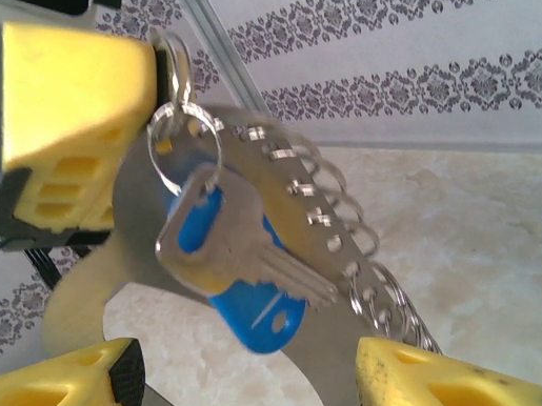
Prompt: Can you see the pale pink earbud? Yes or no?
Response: No

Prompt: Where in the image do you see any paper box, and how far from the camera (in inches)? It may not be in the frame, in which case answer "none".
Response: none

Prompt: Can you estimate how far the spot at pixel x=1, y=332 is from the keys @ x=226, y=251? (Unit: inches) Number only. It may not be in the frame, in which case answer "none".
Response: 28.1

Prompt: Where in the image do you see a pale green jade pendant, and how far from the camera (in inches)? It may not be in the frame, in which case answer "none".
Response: none

